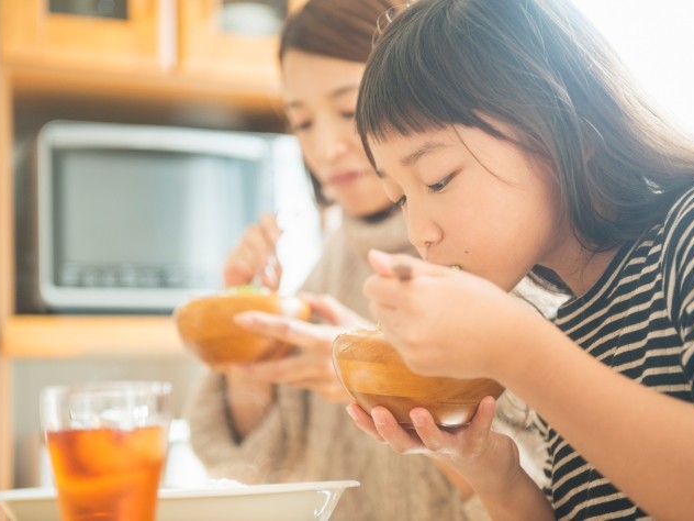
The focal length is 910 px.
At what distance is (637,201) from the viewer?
923 mm

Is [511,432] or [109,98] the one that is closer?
[511,432]

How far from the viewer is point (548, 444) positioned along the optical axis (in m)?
1.12

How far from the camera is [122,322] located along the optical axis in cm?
235

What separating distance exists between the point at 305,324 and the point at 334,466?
0.53 m

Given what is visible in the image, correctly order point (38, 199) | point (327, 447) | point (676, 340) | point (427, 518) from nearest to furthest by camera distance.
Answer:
point (676, 340) → point (427, 518) → point (327, 447) → point (38, 199)

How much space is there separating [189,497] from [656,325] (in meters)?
0.46

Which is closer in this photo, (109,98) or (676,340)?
(676,340)

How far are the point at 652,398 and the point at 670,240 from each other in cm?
21

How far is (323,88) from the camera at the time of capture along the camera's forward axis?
1.53 meters

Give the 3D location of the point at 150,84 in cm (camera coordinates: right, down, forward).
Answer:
(-52, -47, 242)

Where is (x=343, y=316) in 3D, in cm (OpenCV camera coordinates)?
(-1, 9, 147)

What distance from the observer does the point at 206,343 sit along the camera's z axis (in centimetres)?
130

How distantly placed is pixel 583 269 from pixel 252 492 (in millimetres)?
462

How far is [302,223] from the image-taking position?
261cm

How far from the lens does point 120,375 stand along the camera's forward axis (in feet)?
7.98

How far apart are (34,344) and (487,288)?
183 cm

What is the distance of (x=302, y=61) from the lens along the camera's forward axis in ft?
5.10

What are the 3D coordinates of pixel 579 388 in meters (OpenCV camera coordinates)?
(0.17, 0.09, 0.66)

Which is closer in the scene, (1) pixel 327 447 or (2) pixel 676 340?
(2) pixel 676 340

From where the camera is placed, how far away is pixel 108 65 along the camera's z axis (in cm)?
236

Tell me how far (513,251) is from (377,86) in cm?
24

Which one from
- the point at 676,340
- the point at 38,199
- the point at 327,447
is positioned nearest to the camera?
the point at 676,340
